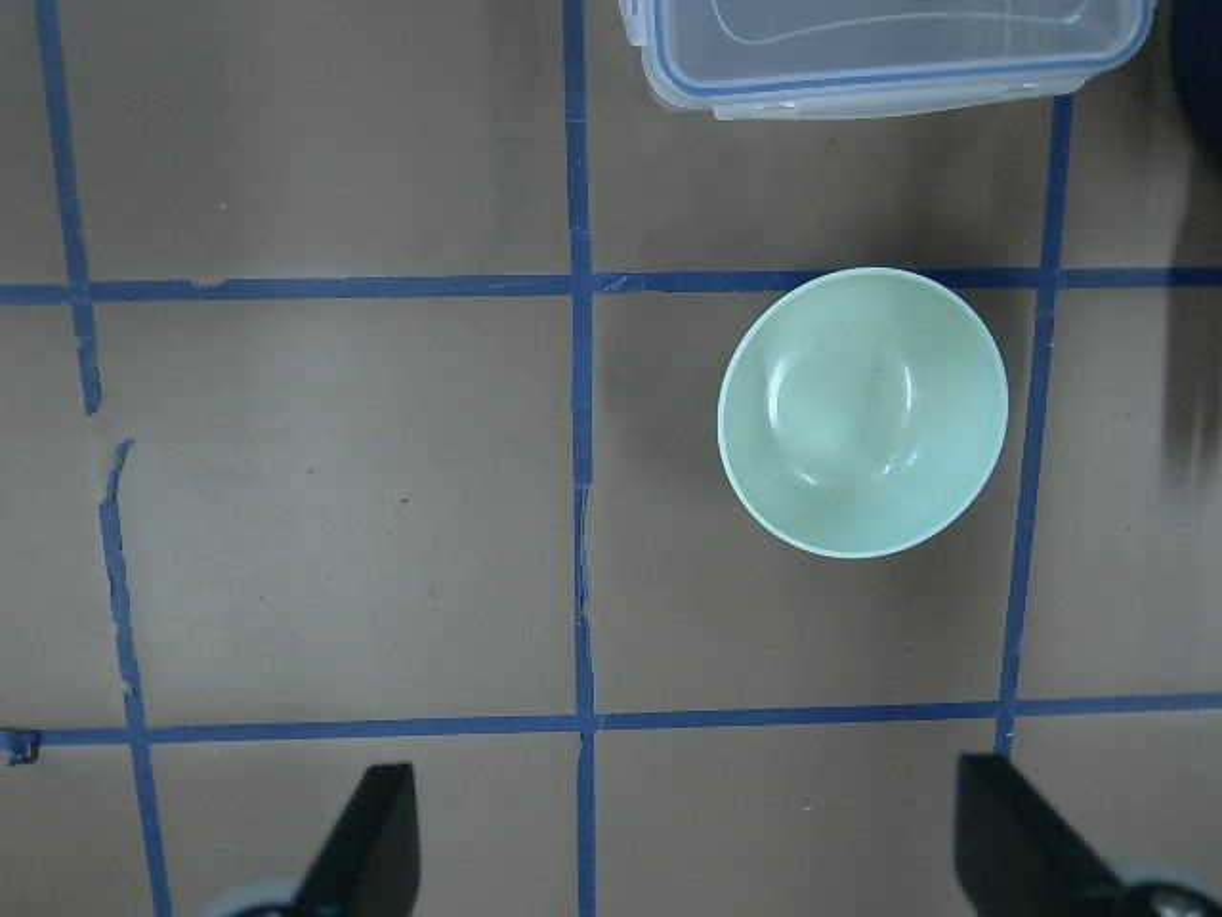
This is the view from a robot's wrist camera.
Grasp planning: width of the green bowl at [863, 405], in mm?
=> 132 mm
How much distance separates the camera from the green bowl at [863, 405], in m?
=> 0.455 m
